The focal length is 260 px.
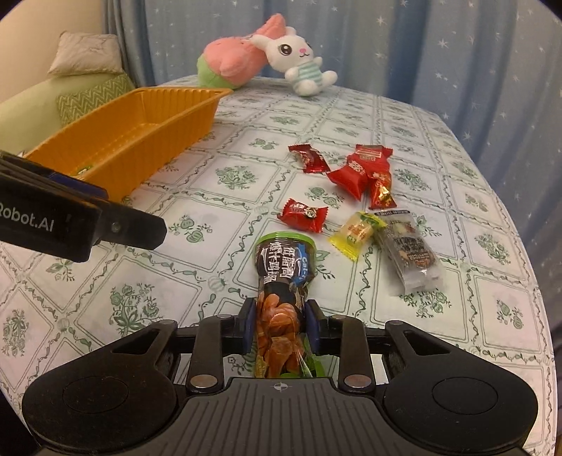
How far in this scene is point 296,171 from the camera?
28.7 cm

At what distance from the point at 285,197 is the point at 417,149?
25.5 cm

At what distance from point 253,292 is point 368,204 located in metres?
0.150

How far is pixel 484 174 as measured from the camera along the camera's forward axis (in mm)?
608

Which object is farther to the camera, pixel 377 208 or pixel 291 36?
pixel 291 36

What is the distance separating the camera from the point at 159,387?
0.166 feet

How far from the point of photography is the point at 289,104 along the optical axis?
0.452 metres

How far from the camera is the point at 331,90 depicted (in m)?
0.567

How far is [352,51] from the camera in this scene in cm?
58.2

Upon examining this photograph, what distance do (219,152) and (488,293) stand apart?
0.337 m

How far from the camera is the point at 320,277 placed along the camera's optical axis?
0.616ft

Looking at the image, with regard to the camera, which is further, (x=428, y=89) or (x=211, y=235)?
(x=428, y=89)

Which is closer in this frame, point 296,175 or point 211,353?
point 211,353

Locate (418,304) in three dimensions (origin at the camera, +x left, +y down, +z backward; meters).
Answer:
(-0.103, 0.046, -0.173)

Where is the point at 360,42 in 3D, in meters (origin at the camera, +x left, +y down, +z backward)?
(-0.219, -0.549, -0.537)

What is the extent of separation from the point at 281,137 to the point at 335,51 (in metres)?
0.563

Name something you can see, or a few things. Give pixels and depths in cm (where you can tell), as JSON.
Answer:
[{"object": "dark red candy", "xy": [309, 159], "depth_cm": 28.4}, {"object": "yellow candy", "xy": [357, 233], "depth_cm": 20.2}, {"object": "small red candy", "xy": [304, 215], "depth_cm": 21.0}, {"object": "clear dark packet", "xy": [411, 254]}]

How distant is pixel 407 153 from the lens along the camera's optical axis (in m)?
0.338
